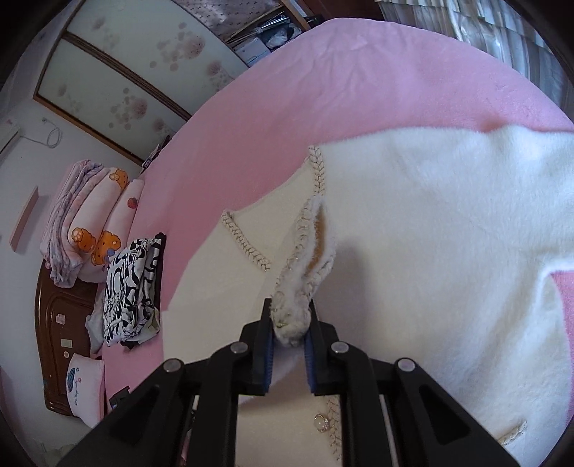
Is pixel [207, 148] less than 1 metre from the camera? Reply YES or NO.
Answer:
YES
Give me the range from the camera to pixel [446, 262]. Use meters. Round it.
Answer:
0.17 metres
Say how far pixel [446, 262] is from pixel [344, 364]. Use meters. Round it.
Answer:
0.16 metres
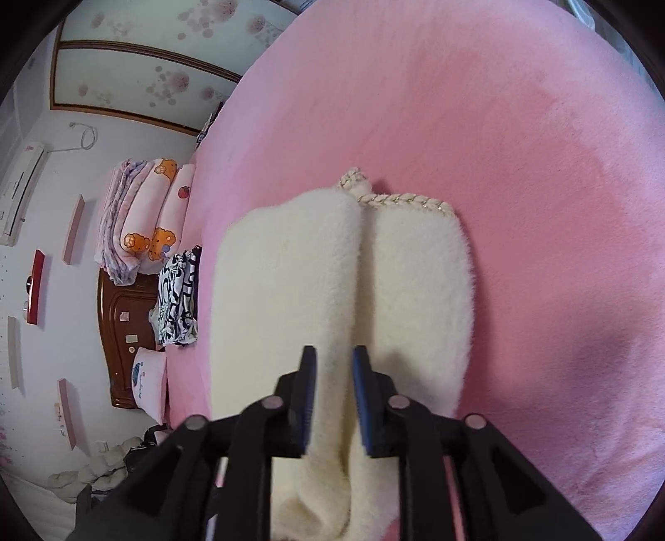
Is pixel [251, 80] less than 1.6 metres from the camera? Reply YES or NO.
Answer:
YES
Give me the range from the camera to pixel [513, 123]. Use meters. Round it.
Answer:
0.13 metres
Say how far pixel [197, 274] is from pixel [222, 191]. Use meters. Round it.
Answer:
0.25 metres
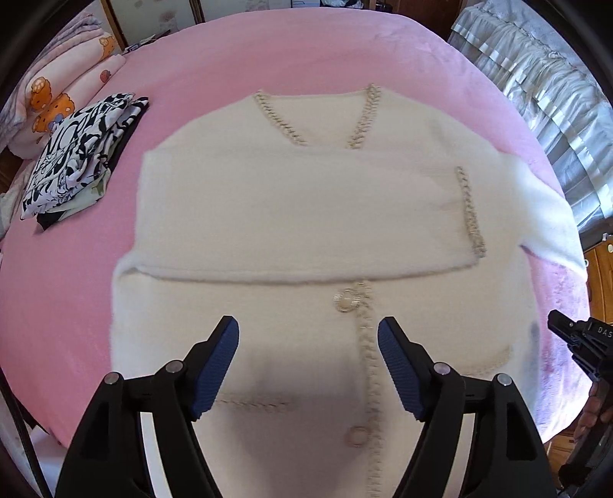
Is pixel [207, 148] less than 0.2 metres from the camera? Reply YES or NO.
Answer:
NO
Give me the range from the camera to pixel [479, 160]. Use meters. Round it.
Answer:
0.26 metres
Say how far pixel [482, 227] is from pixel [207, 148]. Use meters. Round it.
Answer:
0.36 metres
